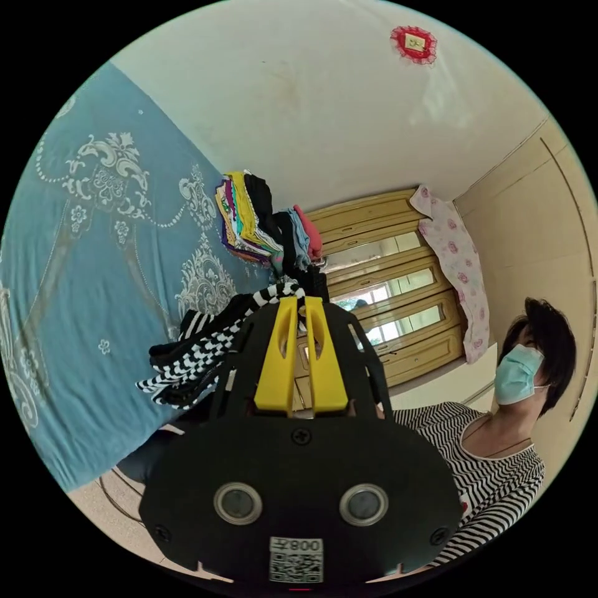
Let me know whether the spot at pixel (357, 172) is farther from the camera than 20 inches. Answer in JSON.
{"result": true}
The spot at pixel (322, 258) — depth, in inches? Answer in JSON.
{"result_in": 66.2}
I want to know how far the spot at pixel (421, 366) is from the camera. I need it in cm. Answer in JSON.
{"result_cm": 157.1}
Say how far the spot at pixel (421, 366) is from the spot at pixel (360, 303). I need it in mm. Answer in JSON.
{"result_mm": 1011}
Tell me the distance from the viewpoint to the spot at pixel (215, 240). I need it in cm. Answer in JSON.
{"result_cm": 68.7}
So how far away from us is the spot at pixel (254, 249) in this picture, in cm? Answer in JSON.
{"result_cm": 90.2}
